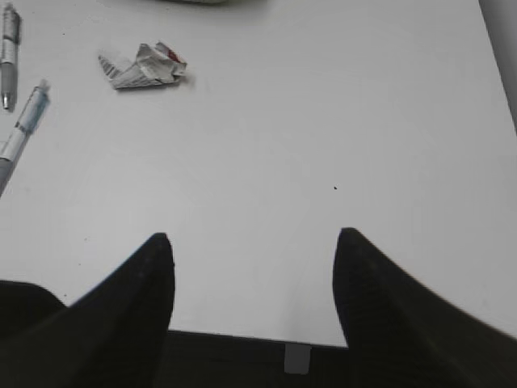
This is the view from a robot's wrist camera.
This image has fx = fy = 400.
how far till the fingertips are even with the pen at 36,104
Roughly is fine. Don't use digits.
Twenty-seven centimetres
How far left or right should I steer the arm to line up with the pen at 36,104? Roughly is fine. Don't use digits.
Left by twenty centimetres
